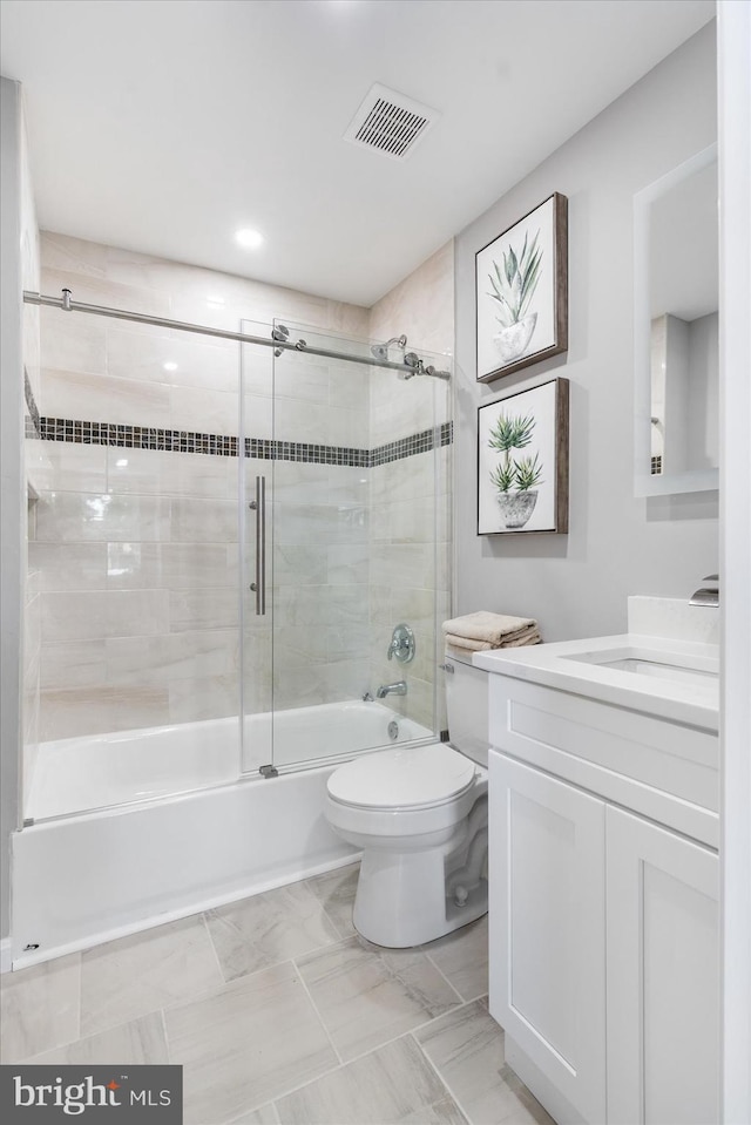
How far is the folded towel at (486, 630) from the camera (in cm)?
199.0
